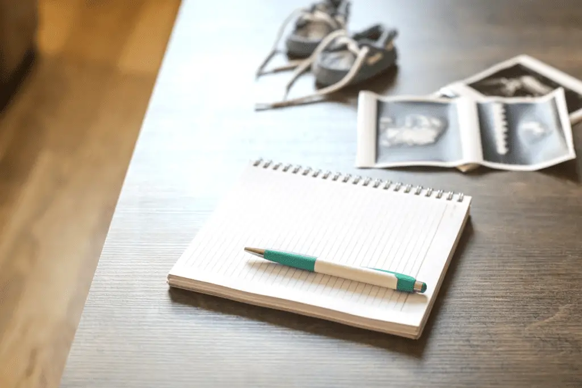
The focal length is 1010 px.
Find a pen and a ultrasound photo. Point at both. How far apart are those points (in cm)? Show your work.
Pen: pixel (342, 270), depth ≈ 75.3 cm
Ultrasound photo: pixel (464, 131), depth ≈ 92.5 cm
Gap across the image ≈ 16.5 cm
Depth gap = 92.5 − 75.3 = 17.2 cm
Distance = √(gap across the image² + depth gap²) = √(16.5² + 17.2²) = 23.8 cm
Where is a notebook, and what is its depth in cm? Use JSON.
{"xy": [328, 237], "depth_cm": 79.3}
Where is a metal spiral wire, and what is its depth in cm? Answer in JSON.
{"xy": [359, 179], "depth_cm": 85.2}
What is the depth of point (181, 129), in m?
0.93
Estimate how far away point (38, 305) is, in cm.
125.2
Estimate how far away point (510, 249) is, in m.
0.79
